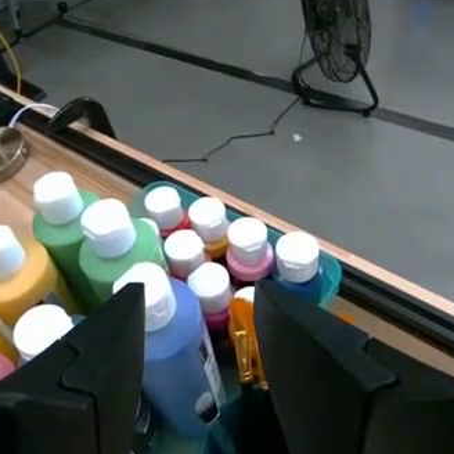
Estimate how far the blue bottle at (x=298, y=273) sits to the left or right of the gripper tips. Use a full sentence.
To line the gripper up with the blue bottle at (x=298, y=273), it needs to move 3.0 inches to the right.
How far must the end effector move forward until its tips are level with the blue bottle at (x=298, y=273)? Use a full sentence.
The forward offset of the blue bottle at (x=298, y=273) from the gripper's fingertips along the approach axis is 6.4 inches.
